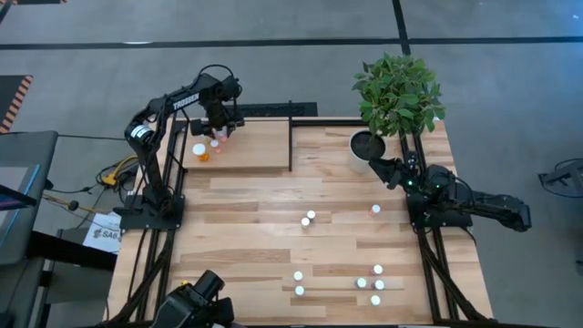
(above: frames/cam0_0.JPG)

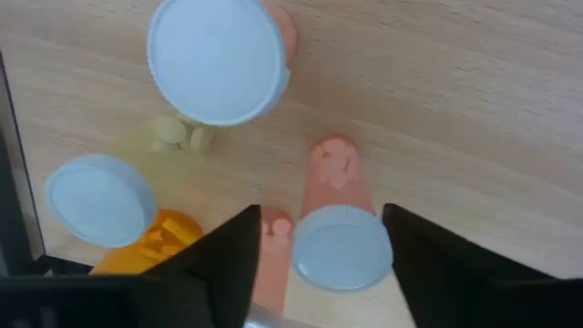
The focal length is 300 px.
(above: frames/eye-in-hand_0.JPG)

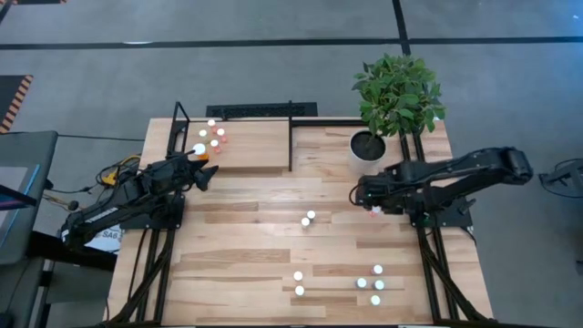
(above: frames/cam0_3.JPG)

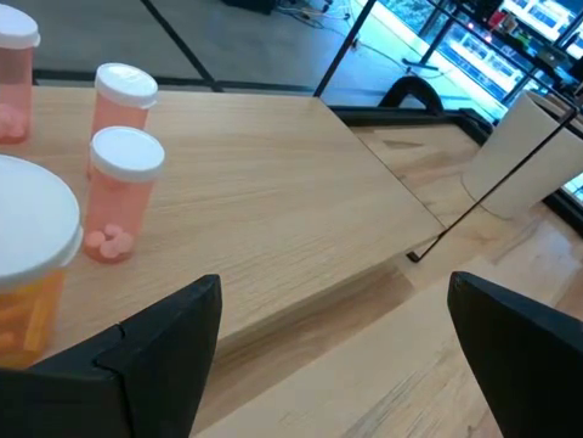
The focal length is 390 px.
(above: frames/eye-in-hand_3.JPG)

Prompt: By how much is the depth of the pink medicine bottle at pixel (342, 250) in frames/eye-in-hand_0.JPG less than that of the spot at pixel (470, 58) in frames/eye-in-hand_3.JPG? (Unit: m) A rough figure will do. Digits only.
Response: 3.36

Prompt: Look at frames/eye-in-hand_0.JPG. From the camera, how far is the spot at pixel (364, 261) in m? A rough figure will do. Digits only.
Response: 0.08

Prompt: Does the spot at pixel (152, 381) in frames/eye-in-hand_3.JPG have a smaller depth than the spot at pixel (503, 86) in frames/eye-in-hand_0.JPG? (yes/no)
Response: Yes

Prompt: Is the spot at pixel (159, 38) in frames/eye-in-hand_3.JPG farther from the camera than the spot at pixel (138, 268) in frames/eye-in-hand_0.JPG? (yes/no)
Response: Yes

